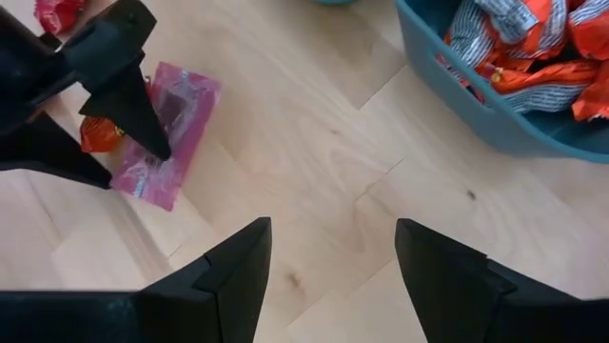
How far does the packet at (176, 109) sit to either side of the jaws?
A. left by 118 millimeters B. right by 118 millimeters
A
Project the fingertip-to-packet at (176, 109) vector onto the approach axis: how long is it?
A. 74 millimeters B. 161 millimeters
B
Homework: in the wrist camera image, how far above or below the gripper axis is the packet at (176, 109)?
Up by 16 millimeters
